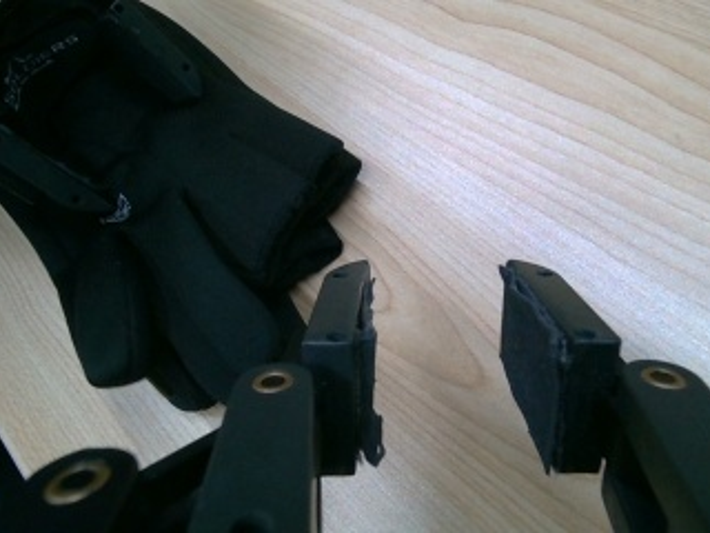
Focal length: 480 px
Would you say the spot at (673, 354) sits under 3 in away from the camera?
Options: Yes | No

No

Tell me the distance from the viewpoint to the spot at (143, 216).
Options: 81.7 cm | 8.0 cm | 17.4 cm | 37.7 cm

17.4 cm

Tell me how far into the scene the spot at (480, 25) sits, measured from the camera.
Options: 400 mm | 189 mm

189 mm

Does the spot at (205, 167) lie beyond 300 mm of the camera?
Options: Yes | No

No

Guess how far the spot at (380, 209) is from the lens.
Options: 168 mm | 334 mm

168 mm

